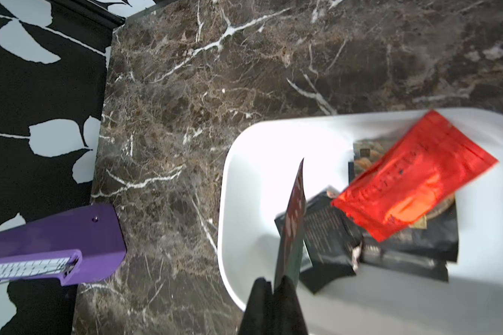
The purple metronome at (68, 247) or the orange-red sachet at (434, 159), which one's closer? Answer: orange-red sachet
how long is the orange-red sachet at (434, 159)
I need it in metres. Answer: 0.101
